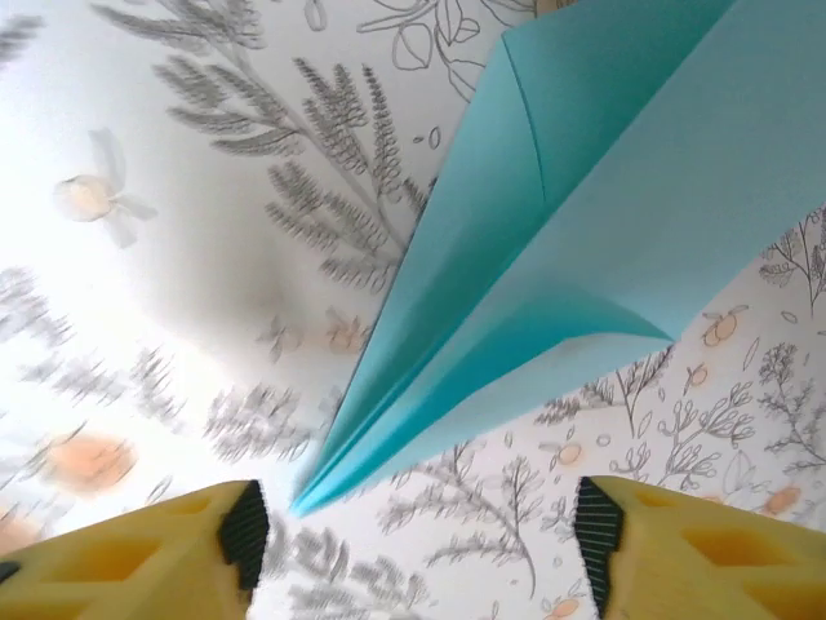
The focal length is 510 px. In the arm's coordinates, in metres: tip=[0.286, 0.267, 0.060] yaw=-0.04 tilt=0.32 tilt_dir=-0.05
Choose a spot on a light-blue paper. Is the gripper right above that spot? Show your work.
Light-blue paper: at (638, 147)
Spot straight below the gripper: (363, 371)
Error right in the image ≈ 0.073 m
Error up in the image ≈ 0.055 m
Image right, in the arm's axes = (cos(yaw), sin(yaw)) = (cos(-0.04), sin(-0.04)) = (0.999, -0.040)
Image up, in the arm's axes = (-sin(yaw), cos(yaw)) = (0.040, 0.999)
Move = error right · image right + error up · image up = 0.073 · (0.999, -0.040) + 0.055 · (0.040, 0.999) = (0.075, 0.052) m
New position = tip + move = (0.286, 0.267) + (0.075, 0.052) = (0.361, 0.319) m
Length of the move = √(0.075² + 0.052²) = 0.091 m
Lined up (within 0.02 m)? 0.091 ≥ 0.02, so no
